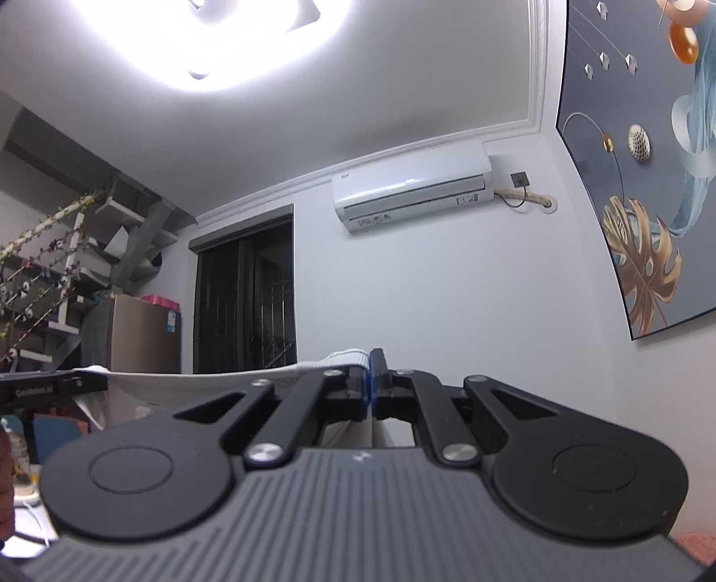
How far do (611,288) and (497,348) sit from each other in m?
0.550

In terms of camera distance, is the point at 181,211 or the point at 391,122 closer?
the point at 391,122

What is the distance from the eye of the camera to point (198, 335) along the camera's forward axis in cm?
210.8

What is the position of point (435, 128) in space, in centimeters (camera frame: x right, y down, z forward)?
(36.4, -77.8, 158.6)

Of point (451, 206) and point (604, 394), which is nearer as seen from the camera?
point (604, 394)

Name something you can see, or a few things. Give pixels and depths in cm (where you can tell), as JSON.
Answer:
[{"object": "white garment", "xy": [188, 381]}, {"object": "bright ceiling lamp", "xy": [210, 32], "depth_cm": 88.0}]

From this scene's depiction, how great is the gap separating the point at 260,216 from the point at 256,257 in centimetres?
27.4

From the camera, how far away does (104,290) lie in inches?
68.48

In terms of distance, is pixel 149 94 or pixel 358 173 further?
pixel 358 173

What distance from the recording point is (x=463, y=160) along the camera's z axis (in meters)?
1.423

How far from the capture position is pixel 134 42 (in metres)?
0.809

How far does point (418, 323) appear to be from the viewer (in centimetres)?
148.5

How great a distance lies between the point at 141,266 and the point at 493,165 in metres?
2.476

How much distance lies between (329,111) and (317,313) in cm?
99.9

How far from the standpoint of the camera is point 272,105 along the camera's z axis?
1.339 m

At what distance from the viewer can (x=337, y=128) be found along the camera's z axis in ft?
5.074

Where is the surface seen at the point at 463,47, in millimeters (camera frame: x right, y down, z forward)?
(408, -952, 1093)

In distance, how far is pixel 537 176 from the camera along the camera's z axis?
145.4cm
